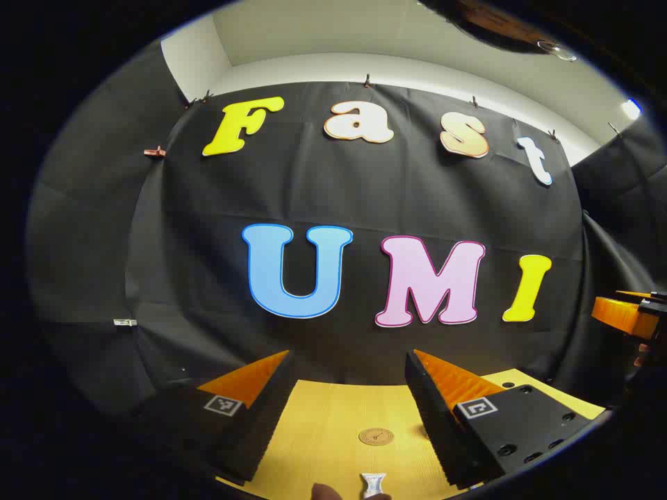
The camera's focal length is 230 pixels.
The estimated depth of pixel 463,239 from the camera is 61.6 cm.
The direct distance between pixel 187,275 and pixel 165,236 works out to 18.9 cm.
The z-distance from the camera to pixel 474,131 is 61.4 cm.
Pixel 260,198 appears at a camera distance of 67.2 cm.
